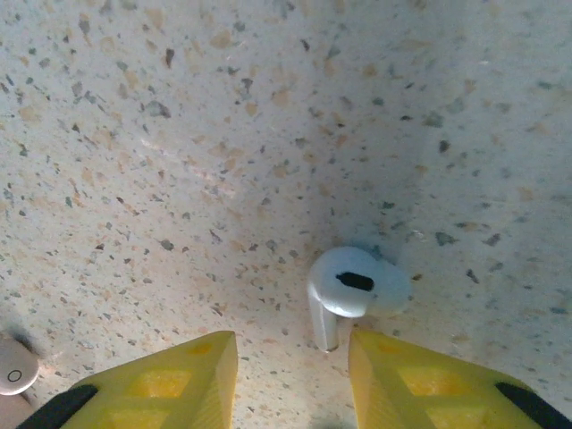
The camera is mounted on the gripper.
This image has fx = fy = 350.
**How far ahead along the tool axis is the pale earbud located at x=19, y=364 from the TCP? Answer in centimetres. Number only.**
2.3

**In the wrist camera, up or down from the end effector centerline, how far is the pale earbud located at x=19, y=364? Answer in centimetres. Number only. Use signs: + is down.**
3.4

**Is the pale earbud located at x=19, y=364 leftward or rightward of the gripper?**
left

